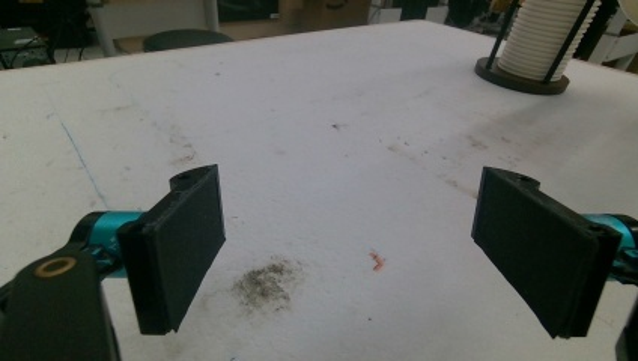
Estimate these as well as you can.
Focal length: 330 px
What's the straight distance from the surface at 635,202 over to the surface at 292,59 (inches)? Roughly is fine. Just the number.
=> 14
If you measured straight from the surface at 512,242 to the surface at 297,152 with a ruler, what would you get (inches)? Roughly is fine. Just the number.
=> 7
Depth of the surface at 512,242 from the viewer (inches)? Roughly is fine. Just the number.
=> 3
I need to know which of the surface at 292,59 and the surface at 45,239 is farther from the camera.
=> surface at 292,59
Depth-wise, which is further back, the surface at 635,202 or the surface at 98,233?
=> surface at 635,202
